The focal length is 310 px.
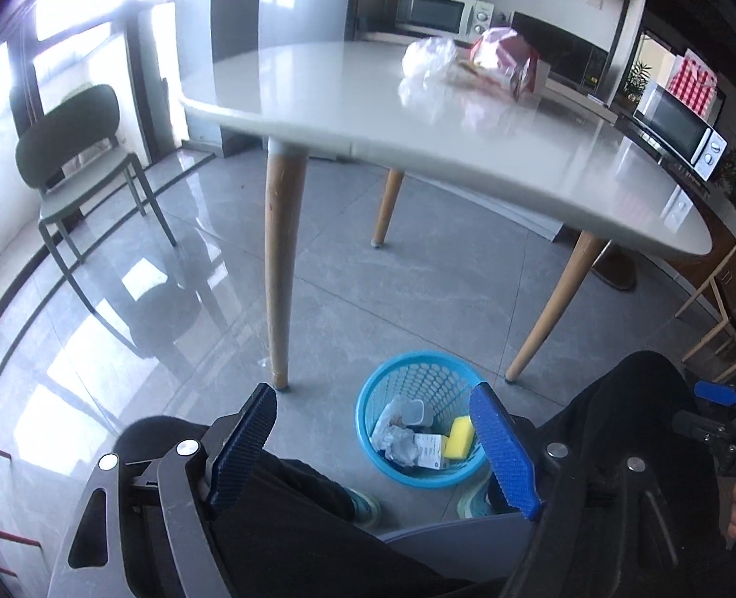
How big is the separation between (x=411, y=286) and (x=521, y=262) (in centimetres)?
53.4

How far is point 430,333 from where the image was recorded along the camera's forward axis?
91.5cm

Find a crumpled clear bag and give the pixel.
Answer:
(428, 58)

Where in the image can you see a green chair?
(74,135)

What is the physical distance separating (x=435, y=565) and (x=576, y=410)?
1.069 feet

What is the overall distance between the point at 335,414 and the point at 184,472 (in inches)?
28.61

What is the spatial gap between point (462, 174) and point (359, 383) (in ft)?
2.446

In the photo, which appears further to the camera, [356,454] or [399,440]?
[356,454]

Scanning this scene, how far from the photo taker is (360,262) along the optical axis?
3.527 feet

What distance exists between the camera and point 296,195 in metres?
0.341

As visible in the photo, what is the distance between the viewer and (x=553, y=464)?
0.205 feet

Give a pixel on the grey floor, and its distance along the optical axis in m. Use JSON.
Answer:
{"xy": [418, 291], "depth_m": 1.014}

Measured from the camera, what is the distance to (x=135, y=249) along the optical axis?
1041 millimetres

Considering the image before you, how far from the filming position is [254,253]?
41.90 inches

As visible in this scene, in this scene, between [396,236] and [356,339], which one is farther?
[396,236]

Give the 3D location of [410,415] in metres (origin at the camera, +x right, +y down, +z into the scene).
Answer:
(0.100, 0.275, 0.677)

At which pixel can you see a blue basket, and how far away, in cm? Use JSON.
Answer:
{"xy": [420, 420], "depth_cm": 66.4}

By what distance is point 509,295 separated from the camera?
1.047 metres

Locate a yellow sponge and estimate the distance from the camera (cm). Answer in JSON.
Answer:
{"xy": [459, 443], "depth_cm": 53.8}

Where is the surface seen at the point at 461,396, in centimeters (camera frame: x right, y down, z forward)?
(20.2, 21.1, 61.4)

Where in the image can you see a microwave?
[681,130]

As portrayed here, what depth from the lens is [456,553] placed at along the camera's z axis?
0.219 metres

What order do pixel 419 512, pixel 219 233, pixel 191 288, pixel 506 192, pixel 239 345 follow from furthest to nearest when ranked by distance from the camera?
pixel 219 233
pixel 191 288
pixel 239 345
pixel 419 512
pixel 506 192
